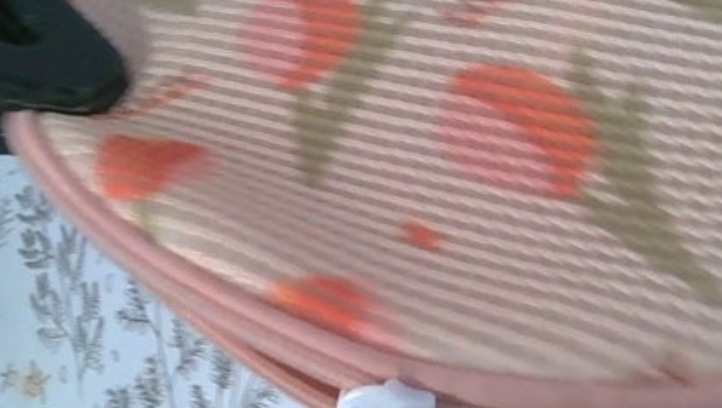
Q: The surface at (455, 198) vs the surface at (367, 26), which is nearer the lens?
A: The surface at (455, 198)
Q: what depth is the surface at (469, 120) at
A: Approximately 4.5 inches
Q: distance from the surface at (455, 198) to the surface at (571, 30)?
A: Approximately 1.5 inches
Q: Range to the surface at (523, 259)?
A: Approximately 3.9 inches
Q: is the surface at (557, 158) closer than 8 inches to the camera
A: Yep
Q: What is the direct line distance between the surface at (523, 259) and the surface at (367, 26)?
A: Approximately 2.1 inches
Q: Please verify whether the lens is less than 3 inches from the surface at (571, 30).
A: Nope
